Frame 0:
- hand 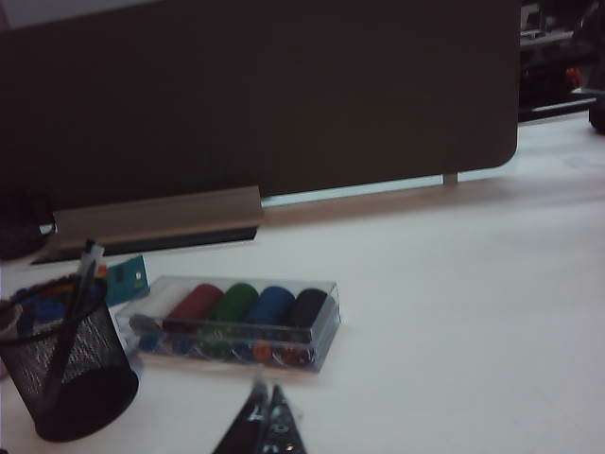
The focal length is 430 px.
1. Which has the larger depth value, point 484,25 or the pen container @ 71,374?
point 484,25
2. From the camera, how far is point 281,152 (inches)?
28.0
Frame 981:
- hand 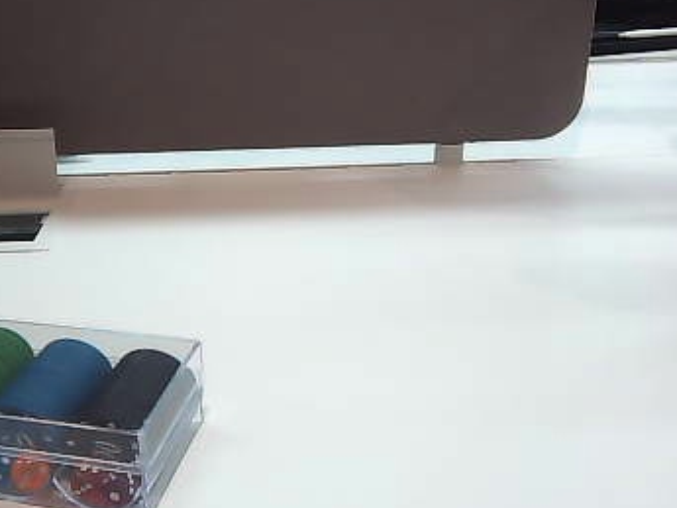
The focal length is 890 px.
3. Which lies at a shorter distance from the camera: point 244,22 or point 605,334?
point 605,334
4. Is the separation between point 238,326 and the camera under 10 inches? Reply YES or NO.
NO
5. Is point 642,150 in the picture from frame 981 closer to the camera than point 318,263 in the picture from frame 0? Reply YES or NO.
NO
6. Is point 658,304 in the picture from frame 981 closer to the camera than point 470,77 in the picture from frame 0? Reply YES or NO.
YES
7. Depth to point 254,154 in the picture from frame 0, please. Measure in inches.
28.1
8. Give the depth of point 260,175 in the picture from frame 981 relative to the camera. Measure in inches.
28.9
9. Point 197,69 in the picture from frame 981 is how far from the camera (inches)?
27.2
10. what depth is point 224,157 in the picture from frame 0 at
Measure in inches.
28.3
